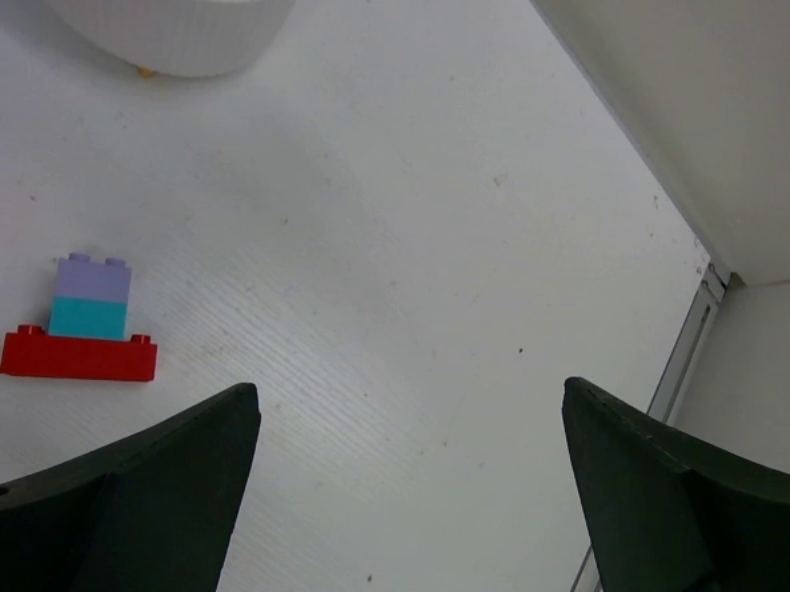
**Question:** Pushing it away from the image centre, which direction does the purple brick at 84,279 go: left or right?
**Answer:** left

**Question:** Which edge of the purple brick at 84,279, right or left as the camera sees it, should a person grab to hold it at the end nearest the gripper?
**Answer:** right

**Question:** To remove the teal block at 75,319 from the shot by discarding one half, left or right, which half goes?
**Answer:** left

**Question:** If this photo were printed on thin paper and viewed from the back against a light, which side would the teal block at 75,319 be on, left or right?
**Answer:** right

